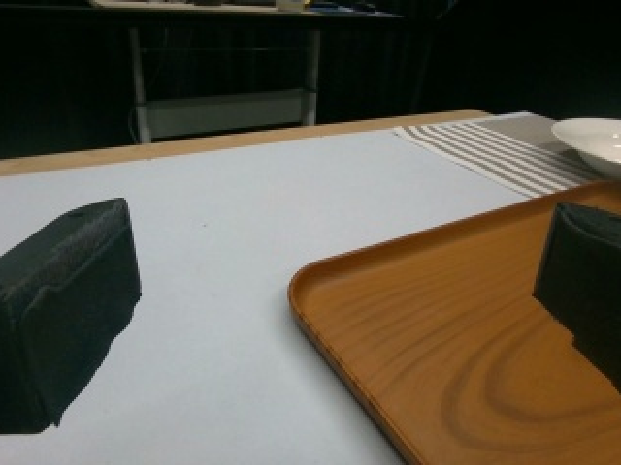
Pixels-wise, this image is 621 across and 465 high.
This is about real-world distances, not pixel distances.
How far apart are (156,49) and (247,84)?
412mm

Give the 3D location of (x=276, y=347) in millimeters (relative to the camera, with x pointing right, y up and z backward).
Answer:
(-17, -58, -213)

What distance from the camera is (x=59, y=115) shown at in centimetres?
156.4

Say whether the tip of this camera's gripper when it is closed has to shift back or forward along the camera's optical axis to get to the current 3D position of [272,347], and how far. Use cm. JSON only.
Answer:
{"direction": "forward", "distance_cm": 10.1}

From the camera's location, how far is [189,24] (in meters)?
1.191

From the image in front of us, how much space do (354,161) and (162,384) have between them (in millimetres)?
320

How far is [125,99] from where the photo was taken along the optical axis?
163.5 centimetres

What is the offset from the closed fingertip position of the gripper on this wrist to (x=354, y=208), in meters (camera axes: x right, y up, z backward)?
(0.028, 0.022, -0.242)

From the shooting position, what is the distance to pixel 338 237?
31.2cm

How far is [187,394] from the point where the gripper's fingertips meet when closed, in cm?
11.9

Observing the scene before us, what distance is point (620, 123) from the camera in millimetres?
521

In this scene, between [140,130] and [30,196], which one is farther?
[140,130]

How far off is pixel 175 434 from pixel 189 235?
0.157 m

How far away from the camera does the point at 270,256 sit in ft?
0.926

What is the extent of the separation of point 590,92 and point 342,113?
1.159 m

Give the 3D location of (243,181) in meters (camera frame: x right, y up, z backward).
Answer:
(-0.061, 0.047, -0.387)

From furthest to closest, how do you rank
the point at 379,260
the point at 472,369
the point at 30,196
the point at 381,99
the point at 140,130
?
the point at 381,99
the point at 140,130
the point at 30,196
the point at 379,260
the point at 472,369

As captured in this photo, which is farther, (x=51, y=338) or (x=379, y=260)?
(x=379, y=260)

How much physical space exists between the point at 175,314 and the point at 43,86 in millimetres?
1660

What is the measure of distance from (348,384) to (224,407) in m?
0.055

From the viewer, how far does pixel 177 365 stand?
19.7 centimetres

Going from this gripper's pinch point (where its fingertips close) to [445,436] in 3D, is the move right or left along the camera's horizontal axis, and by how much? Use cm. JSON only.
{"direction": "right", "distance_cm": 4.7}

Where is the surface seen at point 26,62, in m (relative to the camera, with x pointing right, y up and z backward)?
(-0.997, 0.596, -1.457)

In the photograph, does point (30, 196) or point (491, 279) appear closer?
point (491, 279)

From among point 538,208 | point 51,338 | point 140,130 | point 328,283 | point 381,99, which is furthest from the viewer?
point 381,99

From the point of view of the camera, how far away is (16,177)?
1.191 ft

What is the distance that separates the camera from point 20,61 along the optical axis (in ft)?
4.754
